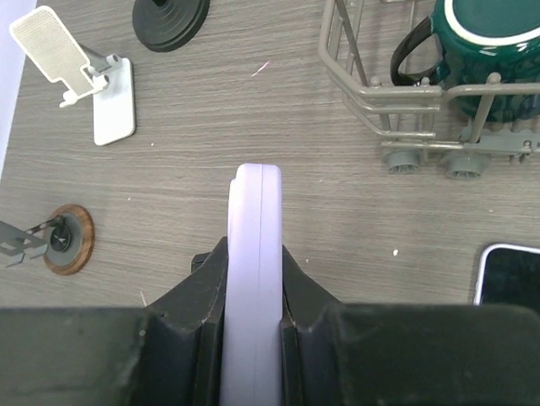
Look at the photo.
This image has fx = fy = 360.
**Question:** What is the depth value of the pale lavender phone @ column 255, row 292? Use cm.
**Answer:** 8.8 centimetres

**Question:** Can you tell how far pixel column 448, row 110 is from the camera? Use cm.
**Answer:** 32.0 centimetres

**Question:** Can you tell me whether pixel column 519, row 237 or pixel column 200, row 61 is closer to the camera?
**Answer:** pixel column 519, row 237

